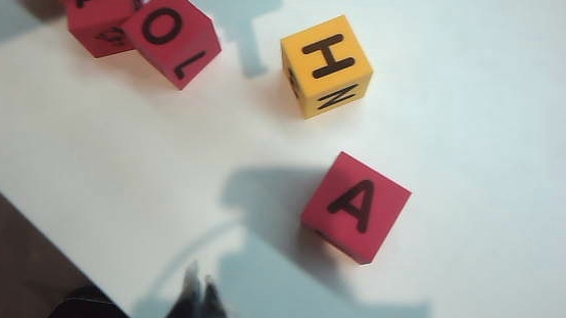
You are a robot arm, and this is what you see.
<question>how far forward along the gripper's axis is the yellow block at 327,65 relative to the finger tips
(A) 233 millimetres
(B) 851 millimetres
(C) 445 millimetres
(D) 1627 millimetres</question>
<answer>A</answer>
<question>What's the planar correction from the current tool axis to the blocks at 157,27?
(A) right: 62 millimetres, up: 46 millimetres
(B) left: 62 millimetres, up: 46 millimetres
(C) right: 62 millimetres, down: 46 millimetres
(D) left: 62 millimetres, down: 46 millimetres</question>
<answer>D</answer>
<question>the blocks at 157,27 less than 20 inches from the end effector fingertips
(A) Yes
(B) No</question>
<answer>A</answer>
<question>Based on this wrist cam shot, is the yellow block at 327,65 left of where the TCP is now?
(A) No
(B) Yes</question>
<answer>A</answer>
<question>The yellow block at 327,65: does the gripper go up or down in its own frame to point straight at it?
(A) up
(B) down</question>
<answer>B</answer>
